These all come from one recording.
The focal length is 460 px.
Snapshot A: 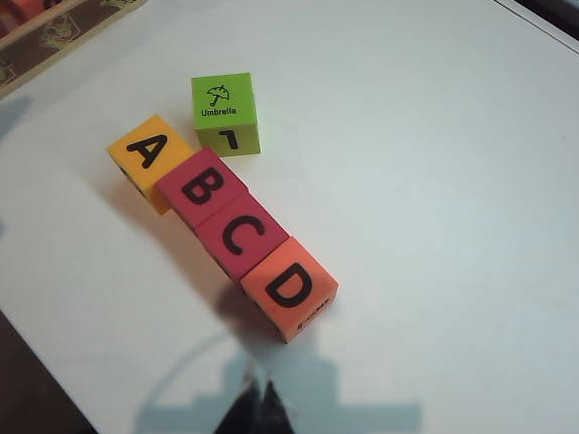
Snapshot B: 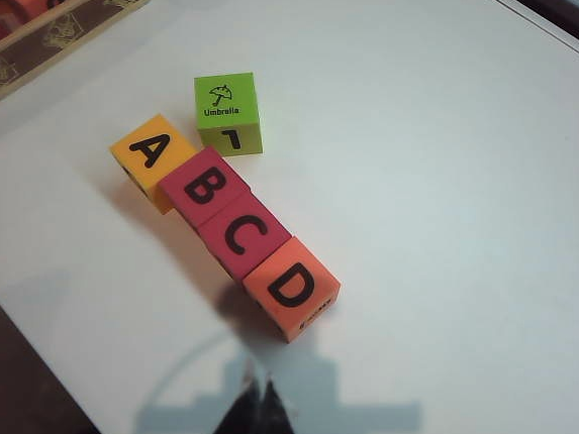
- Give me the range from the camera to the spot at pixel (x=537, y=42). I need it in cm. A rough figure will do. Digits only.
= 47
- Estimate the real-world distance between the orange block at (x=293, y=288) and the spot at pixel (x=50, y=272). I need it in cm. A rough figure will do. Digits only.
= 21
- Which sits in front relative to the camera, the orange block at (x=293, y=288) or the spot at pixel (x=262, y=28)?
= orange block at (x=293, y=288)
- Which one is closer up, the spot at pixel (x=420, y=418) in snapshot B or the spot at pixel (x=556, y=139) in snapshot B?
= spot at pixel (x=420, y=418) in snapshot B
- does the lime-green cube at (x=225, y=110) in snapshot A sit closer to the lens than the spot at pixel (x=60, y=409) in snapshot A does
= yes
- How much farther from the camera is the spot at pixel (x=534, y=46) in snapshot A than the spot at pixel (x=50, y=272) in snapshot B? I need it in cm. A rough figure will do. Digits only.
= 8
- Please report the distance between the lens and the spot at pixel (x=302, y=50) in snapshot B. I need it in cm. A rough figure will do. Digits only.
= 47
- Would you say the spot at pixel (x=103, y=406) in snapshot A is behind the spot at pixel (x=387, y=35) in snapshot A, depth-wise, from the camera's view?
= no
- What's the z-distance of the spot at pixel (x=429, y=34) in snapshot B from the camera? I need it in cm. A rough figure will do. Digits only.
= 47
